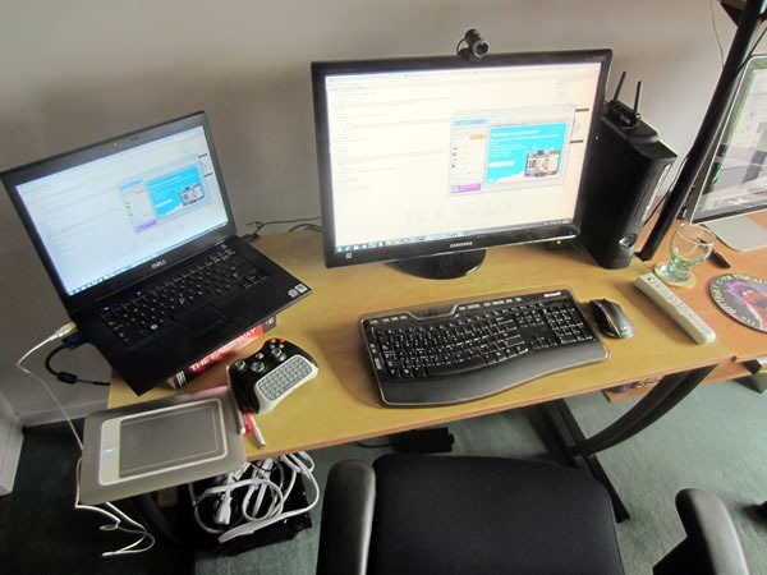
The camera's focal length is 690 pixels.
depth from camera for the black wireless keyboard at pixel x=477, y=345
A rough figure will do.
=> 1.3 m
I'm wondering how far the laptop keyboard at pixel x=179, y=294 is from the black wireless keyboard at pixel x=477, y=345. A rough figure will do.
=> 0.6 m
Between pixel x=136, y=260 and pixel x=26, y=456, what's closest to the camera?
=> Pixel x=136, y=260
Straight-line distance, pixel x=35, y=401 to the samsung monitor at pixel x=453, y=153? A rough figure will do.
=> 1.3 m
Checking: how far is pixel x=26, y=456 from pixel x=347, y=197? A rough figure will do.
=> 1.2 m
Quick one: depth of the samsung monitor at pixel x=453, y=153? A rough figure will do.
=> 1.3 m
